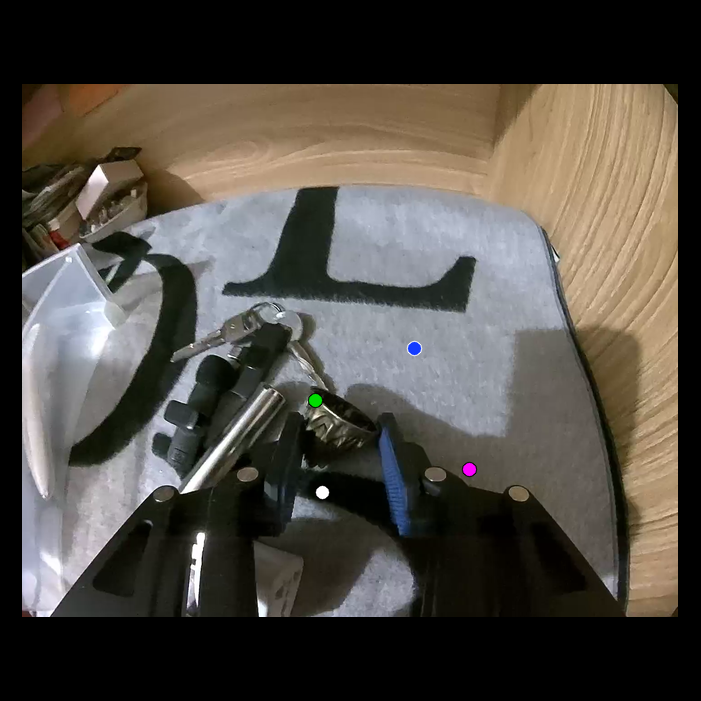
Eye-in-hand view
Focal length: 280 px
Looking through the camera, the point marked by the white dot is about 111 mm away.
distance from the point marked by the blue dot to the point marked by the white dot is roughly 88 mm
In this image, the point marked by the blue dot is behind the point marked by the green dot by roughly 45 mm.
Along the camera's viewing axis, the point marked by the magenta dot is 114 mm out.
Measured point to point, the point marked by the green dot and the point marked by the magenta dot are 79 mm apart.
